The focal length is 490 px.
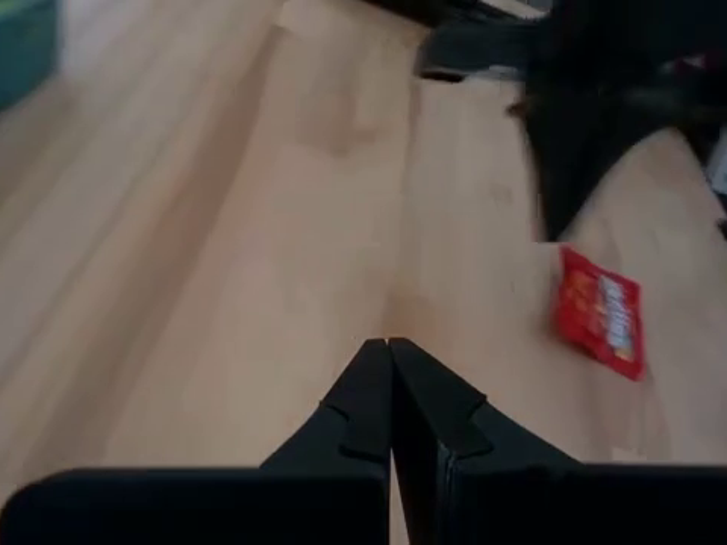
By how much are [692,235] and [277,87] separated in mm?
388

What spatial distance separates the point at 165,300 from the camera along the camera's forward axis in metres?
0.240

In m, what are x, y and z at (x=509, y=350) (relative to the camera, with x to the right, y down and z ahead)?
(0.087, 0.047, 0.299)

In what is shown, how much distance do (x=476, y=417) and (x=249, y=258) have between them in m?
0.221

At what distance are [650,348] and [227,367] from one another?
0.284 metres

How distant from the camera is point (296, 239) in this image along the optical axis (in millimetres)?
293

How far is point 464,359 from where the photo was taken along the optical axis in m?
0.283

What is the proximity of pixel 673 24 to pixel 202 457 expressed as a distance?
0.849 ft

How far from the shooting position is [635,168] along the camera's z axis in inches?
19.54

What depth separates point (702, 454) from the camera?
30.3cm

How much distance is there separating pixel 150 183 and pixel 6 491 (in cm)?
17.1

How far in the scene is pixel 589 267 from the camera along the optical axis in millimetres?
365

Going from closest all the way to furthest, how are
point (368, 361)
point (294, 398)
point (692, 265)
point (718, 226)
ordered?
point (368, 361) < point (294, 398) < point (692, 265) < point (718, 226)

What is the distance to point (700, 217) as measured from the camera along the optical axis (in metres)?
0.481

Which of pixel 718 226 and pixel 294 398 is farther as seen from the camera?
pixel 718 226

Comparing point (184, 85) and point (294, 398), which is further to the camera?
point (184, 85)

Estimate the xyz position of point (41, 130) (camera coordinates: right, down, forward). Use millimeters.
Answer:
(-188, -83, 276)

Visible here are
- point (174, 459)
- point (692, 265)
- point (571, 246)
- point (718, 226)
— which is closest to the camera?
point (174, 459)

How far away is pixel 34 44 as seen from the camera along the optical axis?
268 mm

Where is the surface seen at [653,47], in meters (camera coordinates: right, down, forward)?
(0.120, -0.093, 0.210)

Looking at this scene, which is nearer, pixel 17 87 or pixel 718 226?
pixel 17 87

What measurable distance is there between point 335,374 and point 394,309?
0.190 ft

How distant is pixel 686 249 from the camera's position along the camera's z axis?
43.9 centimetres
